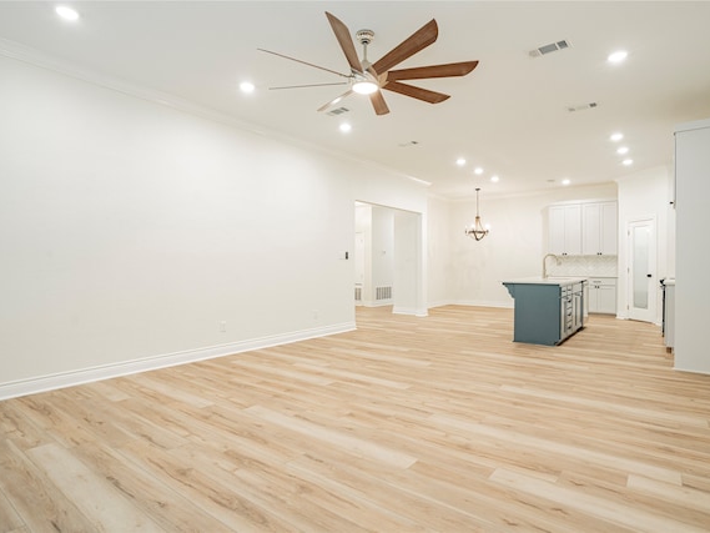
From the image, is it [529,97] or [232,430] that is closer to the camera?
[232,430]

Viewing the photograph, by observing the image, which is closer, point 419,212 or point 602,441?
point 602,441

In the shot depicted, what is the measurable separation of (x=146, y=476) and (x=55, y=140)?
10.7 ft

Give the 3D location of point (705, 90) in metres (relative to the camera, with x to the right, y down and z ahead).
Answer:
(3.94, -1.98, 4.48)

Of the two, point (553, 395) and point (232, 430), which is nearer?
point (232, 430)

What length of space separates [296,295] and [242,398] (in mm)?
2732

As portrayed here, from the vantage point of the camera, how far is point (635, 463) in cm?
225

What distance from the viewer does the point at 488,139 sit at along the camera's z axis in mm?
6106

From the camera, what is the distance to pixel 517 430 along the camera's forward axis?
2.72 meters

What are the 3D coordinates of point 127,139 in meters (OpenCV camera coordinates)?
(-2.41, -1.35, 4.24)

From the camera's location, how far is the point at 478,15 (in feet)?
10.1

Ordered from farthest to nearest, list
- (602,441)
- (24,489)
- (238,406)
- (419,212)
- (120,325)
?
(419,212)
(120,325)
(238,406)
(602,441)
(24,489)

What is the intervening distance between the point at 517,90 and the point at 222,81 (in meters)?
3.20

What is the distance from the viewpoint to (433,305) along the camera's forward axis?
10.9 meters

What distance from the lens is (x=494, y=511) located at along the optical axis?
5.92 ft

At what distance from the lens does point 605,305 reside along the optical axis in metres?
9.24

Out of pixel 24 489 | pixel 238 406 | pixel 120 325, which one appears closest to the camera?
pixel 24 489

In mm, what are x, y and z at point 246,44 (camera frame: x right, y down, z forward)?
(-953, -1949, 3501)

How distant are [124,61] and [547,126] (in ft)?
17.1

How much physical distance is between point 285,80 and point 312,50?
0.68m

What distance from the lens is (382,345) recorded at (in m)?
5.71

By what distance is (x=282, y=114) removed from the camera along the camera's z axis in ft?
16.8

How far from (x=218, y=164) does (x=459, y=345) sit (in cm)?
409
